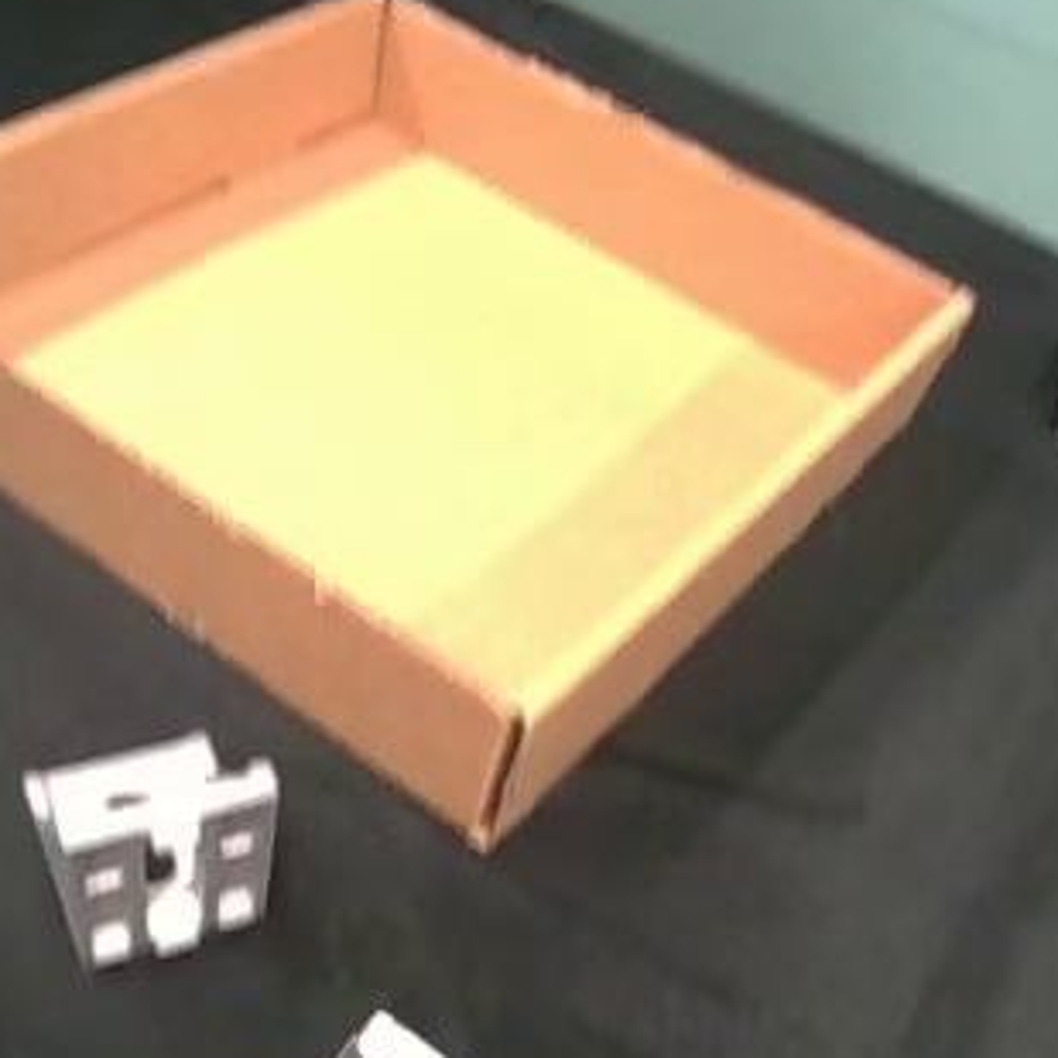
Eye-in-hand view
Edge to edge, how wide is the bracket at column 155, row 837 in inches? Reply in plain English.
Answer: I'd put it at 1.4 inches.
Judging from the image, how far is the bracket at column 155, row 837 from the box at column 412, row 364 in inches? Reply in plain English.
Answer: Roughly 7.2 inches in a straight line.
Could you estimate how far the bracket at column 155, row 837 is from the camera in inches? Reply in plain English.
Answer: 8.3 inches, roughly.
